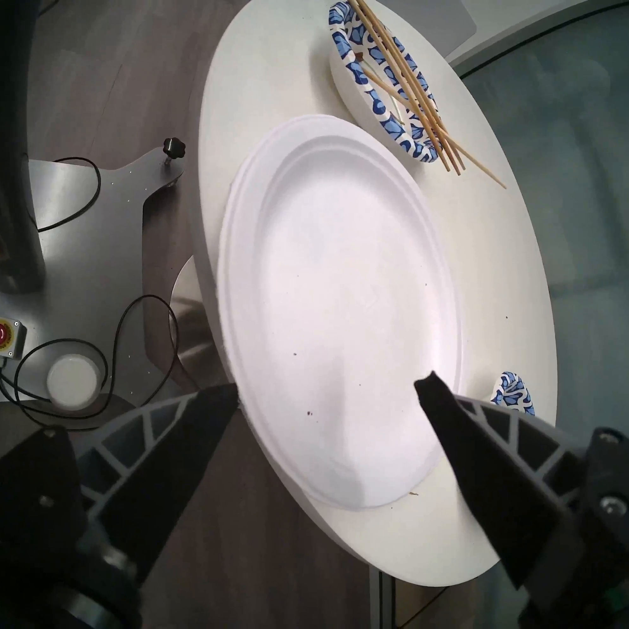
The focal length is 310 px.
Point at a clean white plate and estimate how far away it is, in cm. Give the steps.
Location: (338, 308)
Edge pixels: (294, 118), (381, 504)
Size in pixels = sqrt((381 - 294)^2 + (504 - 118)^2) = 396 px
Physical size: about 24.9 cm
Distance = focal length * physical size / size in pixels = 310 * 24.9 / 396 = 19.5 cm
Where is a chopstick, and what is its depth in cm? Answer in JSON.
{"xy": [417, 101], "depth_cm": 31.8}
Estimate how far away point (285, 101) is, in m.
0.231
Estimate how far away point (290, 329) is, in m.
0.180
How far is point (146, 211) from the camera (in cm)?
85.0
